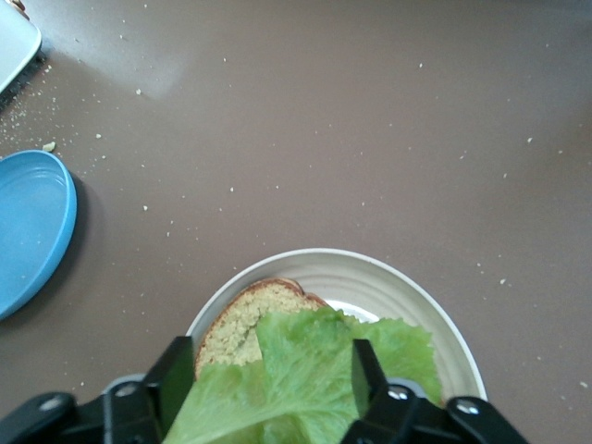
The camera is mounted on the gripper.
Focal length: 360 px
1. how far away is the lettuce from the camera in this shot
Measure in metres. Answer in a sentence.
The picture puts the lettuce at a depth of 0.165 metres.
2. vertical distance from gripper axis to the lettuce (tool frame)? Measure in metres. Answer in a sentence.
Measured in the wrist cam image, the lettuce's vertical distance from the end effector's aim line is 0.021 metres down.
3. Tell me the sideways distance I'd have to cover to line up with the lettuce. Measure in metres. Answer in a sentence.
The sideways correction needed to align the end effector with the lettuce is 0.007 metres right.
